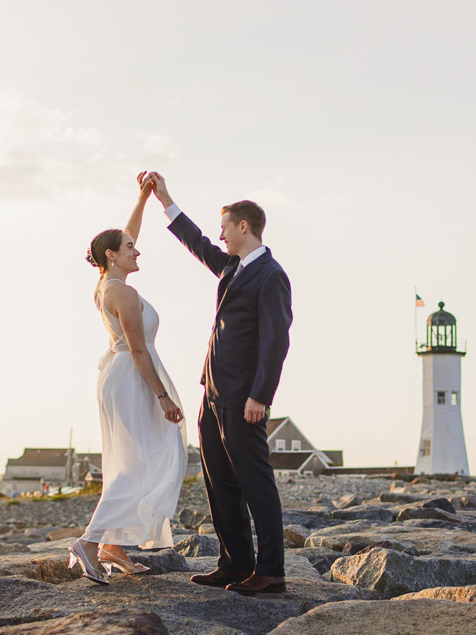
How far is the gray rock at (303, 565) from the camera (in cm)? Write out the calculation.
Endpoints: (285, 574), (320, 574)
Actual size ≈ 21.2 cm
Apparent size = 320 - 285 = 35 px
Focal length ≈ 900 px
Depth = focal length · actual size / apparent size = 900 · 21.2 / 35 = 545.1 cm
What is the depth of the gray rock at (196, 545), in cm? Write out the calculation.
Endpoints: (173, 546), (218, 545)
Actual size ≈ 35.0 cm
Apparent size = √((218 - 173)² + (546 - 545)²) = 45 px
Depth = focal length · actual size / apparent size = 900 · 35.0 / 45 = 700.0 cm
